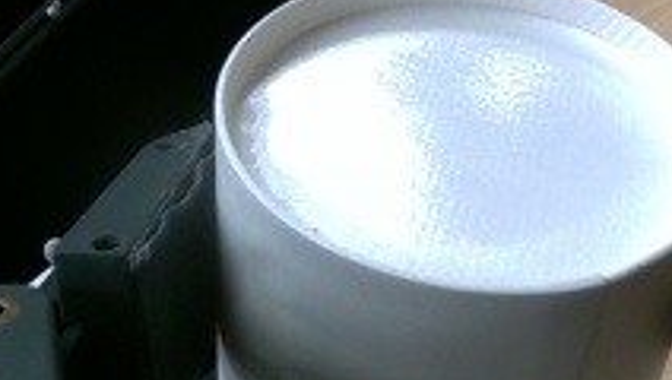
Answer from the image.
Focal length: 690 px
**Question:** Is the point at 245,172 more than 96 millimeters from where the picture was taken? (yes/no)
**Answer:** no

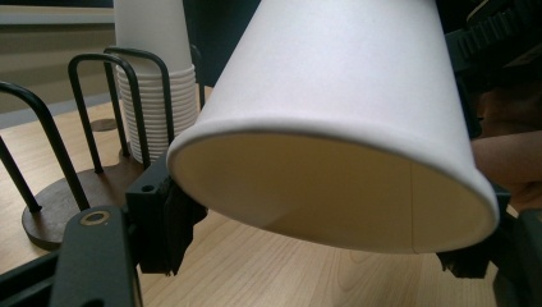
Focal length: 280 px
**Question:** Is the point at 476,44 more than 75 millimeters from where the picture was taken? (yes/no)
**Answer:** yes

